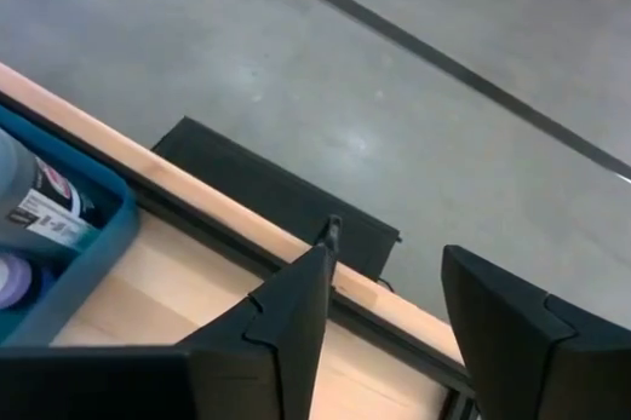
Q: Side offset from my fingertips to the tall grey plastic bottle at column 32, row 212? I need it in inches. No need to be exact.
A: Just about 7 in left.
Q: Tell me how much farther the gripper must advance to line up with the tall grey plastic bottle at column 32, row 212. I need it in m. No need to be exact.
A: Roughly 0.09 m ahead of the tips.
